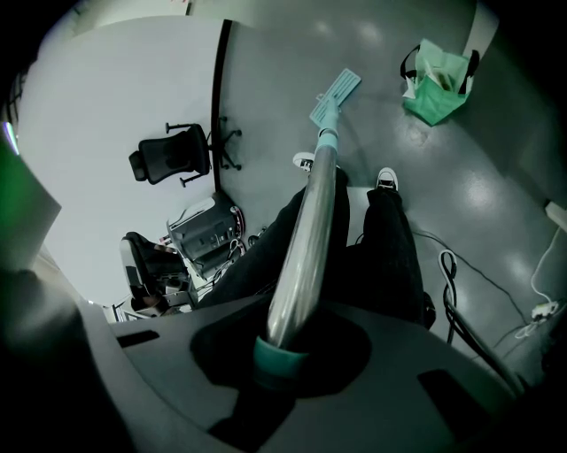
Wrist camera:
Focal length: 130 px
[request] Please tell me the depth of the spot at column 368, row 180 as seen from the camera. (Unit: meters) Digits only.
[reply] 0.64
[request] Quick one: depth of the spot at column 225, row 200 in meters? Digits only.
[reply] 2.10
[request] What's the camera's distance to the spot at column 210, row 126 in meters? Digits only.
[reply] 1.43
[request] Depth-wise, the spot at column 259, row 163 or the spot at column 166, row 241: which comes first?
[reply] spot at column 259, row 163
[request] How far is the spot at column 368, row 180 from the spot at column 259, row 163 in meters? Digits only.
[reply] 1.01
